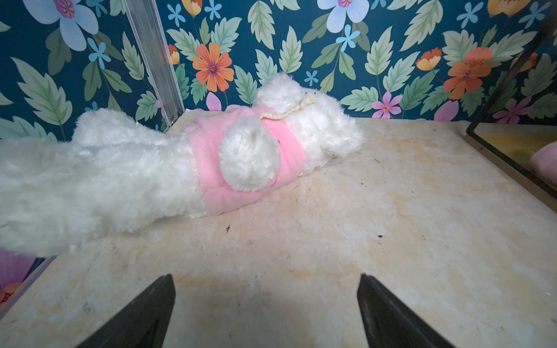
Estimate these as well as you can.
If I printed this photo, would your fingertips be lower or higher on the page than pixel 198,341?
higher

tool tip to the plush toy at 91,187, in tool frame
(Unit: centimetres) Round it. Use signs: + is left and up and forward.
[11, 3, 5]

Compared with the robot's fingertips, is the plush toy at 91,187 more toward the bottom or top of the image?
top

